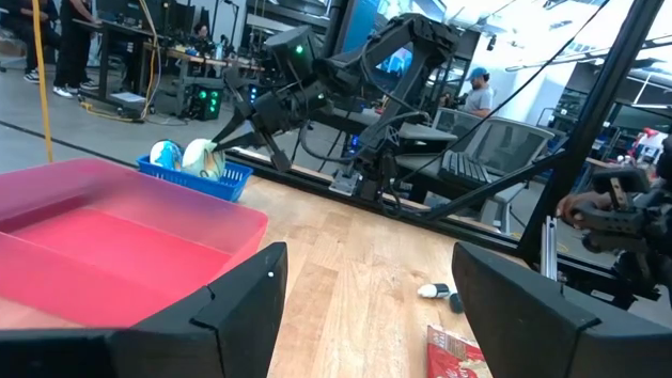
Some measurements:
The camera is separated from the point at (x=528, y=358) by 71 mm.
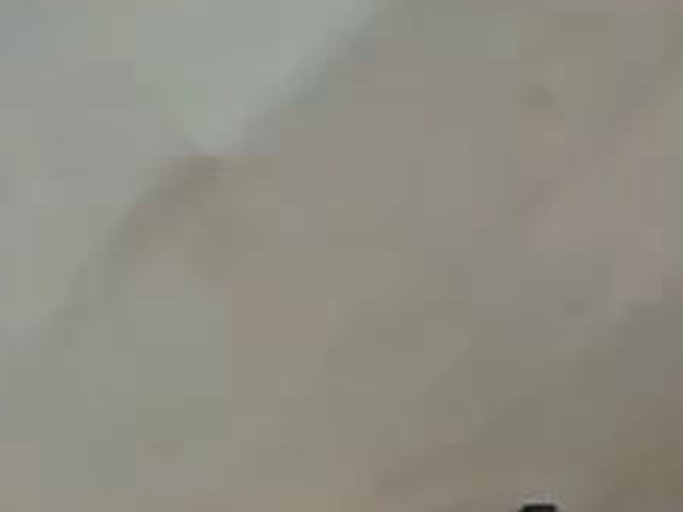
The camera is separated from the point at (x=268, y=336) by 187 mm.
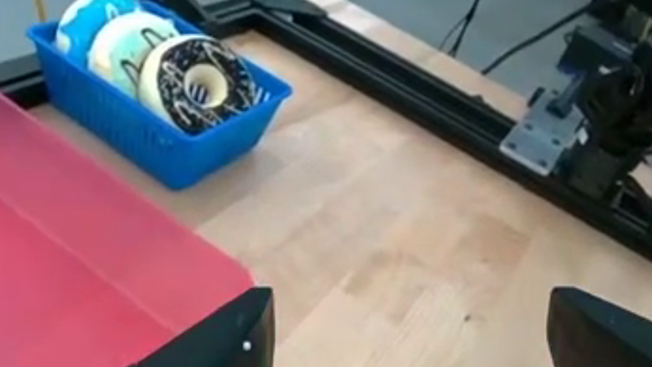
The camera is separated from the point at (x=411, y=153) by 538 mm.
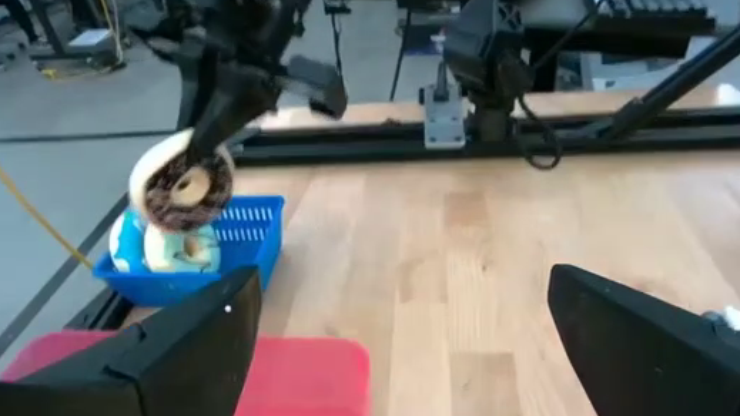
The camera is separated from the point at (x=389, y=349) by 375 mm.
